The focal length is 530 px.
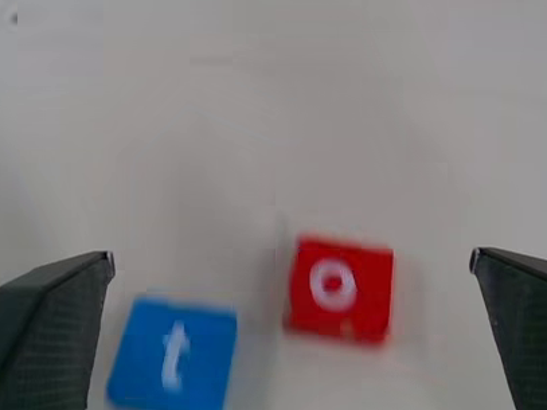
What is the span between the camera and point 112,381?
5.88 inches

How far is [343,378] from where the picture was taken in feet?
0.50

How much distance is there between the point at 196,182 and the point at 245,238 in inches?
1.23

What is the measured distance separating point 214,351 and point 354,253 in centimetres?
5.5

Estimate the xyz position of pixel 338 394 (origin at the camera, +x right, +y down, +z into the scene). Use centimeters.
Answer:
(1.8, 5.4, 14.9)

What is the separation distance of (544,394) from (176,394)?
0.326 ft

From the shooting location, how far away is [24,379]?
0.07 m

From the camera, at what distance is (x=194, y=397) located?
14.6 cm

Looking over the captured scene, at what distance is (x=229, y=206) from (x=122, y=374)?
0.223ft

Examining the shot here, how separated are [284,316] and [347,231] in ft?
0.12

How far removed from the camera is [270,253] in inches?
6.98

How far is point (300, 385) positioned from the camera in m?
0.15

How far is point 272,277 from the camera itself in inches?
6.78

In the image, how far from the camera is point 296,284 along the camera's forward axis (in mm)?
168

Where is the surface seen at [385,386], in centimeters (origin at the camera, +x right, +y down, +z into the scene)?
(3.2, 5.2, 14.9)

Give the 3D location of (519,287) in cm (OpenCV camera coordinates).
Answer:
(4.1, 1.4, 8.7)

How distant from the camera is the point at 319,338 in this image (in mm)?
160
